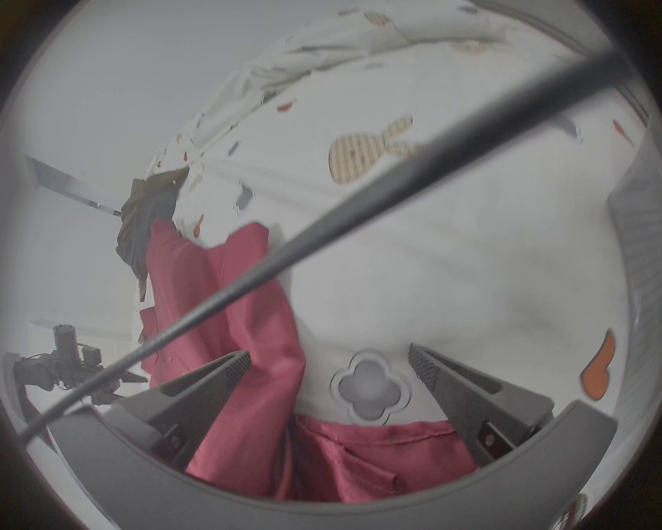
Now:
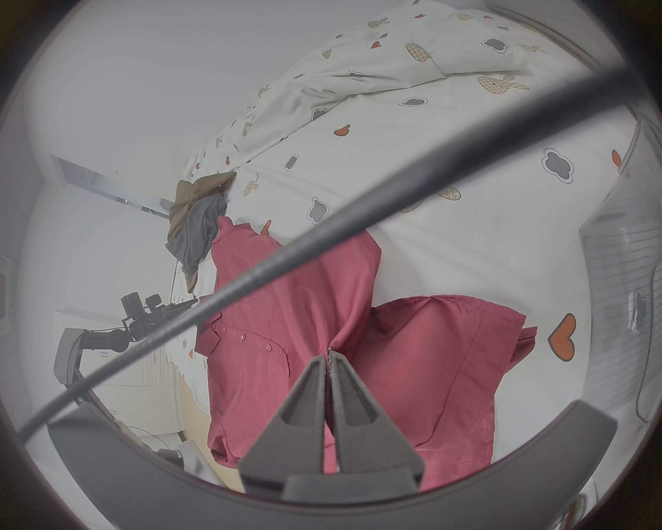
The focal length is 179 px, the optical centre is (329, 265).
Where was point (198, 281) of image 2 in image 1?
[147, 290]
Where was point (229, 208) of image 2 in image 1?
[177, 206]
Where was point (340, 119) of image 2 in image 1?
[289, 97]
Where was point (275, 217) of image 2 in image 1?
[207, 213]
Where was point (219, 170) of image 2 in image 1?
[176, 167]
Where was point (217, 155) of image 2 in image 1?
[176, 152]
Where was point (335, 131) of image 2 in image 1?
[278, 107]
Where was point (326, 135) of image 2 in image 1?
[270, 114]
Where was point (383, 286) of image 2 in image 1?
[309, 298]
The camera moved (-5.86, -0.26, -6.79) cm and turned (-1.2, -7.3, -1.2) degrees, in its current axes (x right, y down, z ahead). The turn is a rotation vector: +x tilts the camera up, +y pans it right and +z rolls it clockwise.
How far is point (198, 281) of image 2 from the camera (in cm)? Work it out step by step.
In image 1: (147, 290)
Lens distortion: too large to triangulate
Depth by eye ≈ 56.0 cm
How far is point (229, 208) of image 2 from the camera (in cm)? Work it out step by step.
In image 1: (177, 206)
Lens distortion: too large to triangulate
Depth by eye ≈ 54.1 cm
